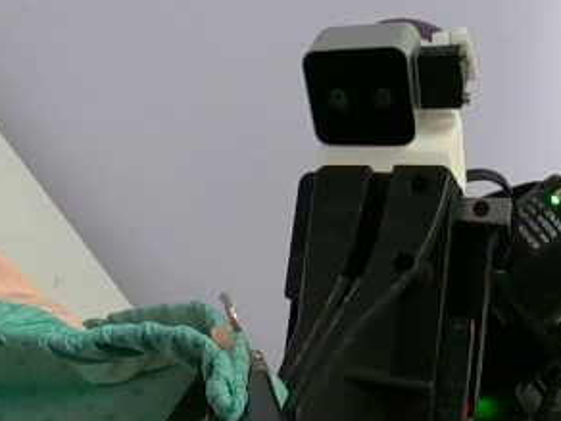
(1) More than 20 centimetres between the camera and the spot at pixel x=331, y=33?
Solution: Yes
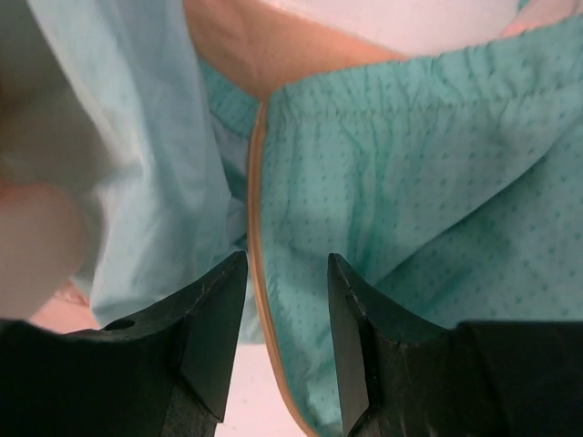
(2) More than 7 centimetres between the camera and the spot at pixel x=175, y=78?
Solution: Yes
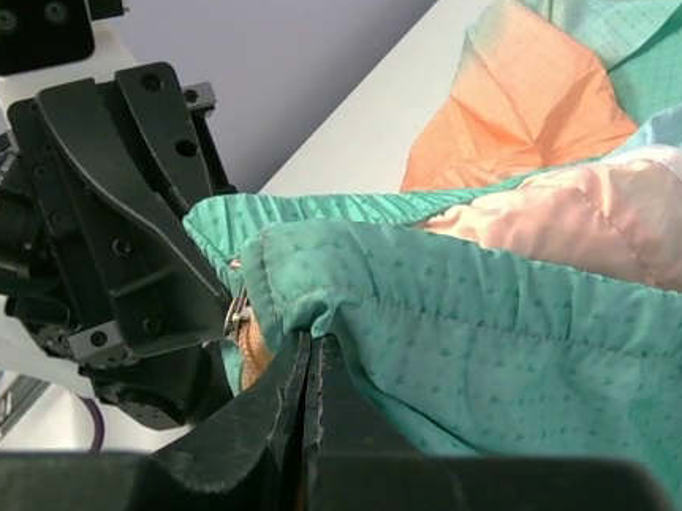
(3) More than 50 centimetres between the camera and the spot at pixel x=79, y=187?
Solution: No
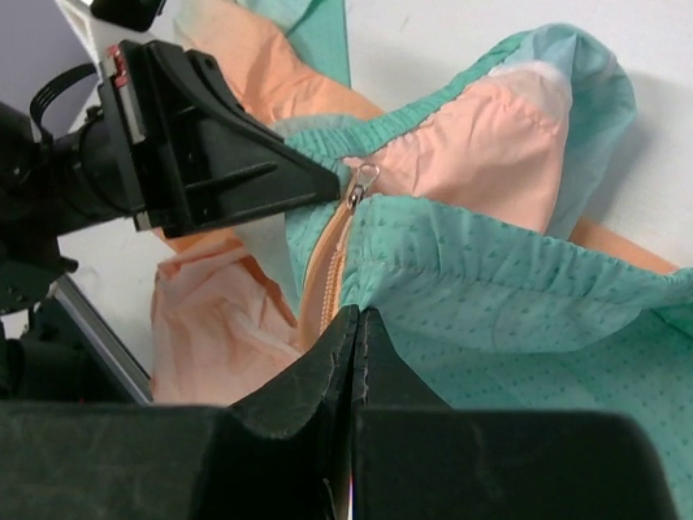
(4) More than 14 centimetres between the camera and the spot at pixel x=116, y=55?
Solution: Yes
